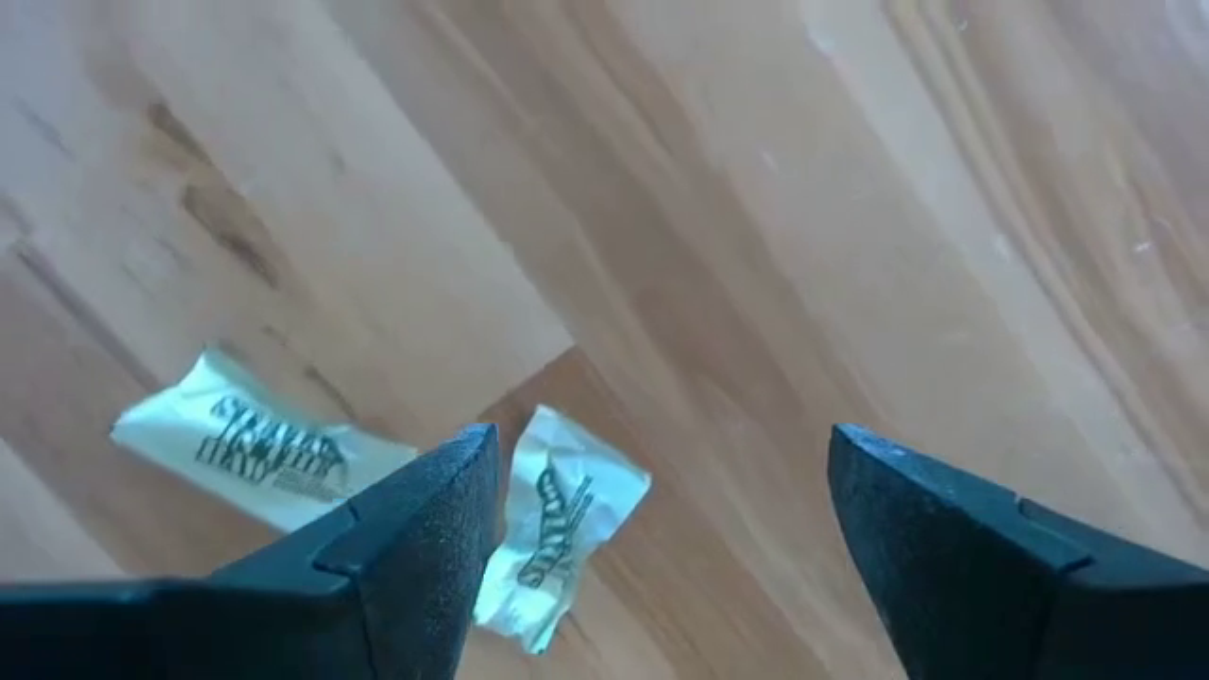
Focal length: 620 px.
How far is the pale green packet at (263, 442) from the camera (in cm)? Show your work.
Actual size ≈ 2.6 cm
Endpoints: (233, 503), (283, 403)
Size in the image = √((283 - 233)² + (503 - 403)²) = 112 px
Depth = focal length · actual size / size in the image = 620 · 2.6 / 112 = 14.4 cm
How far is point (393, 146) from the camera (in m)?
0.146
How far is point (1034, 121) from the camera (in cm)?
14.5
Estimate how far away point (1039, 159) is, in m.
0.146
